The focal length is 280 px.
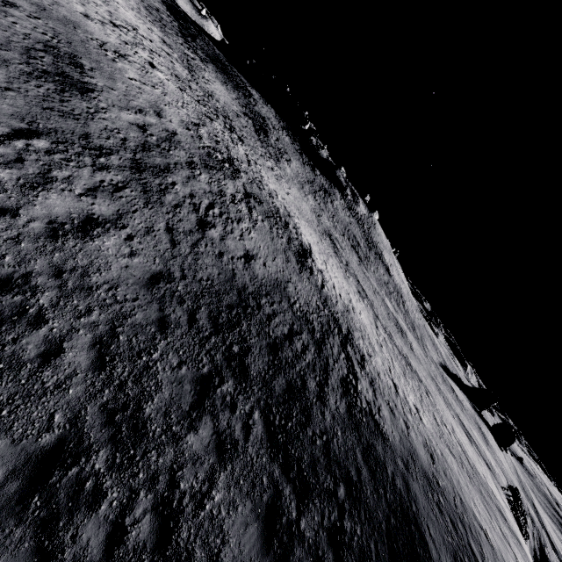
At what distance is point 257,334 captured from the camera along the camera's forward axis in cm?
1234

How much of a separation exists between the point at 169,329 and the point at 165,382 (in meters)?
1.76

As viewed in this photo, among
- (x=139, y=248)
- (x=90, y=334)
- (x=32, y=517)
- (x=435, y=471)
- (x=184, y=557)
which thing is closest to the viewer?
(x=32, y=517)

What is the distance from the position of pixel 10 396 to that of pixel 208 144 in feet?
66.4

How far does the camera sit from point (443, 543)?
496 inches

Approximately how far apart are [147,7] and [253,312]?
51712 millimetres

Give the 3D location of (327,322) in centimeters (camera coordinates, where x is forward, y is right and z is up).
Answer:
(1861, 305, -276)

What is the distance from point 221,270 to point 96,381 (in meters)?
7.17

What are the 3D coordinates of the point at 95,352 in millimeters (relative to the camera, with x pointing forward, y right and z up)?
(7215, -4769, -1838)

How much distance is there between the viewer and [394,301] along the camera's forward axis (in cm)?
6506

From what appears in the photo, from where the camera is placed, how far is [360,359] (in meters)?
19.1

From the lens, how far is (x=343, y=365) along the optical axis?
54.2 feet

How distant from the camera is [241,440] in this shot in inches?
345

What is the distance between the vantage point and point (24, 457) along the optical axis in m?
5.30

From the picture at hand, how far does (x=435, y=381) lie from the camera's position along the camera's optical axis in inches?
1881

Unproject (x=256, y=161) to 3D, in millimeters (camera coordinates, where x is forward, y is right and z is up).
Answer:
(34688, -2981, 14796)

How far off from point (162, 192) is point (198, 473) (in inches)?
446

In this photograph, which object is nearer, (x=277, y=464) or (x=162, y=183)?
(x=277, y=464)

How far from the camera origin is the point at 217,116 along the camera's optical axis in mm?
31469

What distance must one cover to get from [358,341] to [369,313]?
12.7 metres

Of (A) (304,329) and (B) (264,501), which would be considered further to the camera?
(A) (304,329)

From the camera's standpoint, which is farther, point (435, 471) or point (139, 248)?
point (435, 471)

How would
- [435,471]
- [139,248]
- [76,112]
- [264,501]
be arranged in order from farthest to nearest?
[435,471], [76,112], [139,248], [264,501]
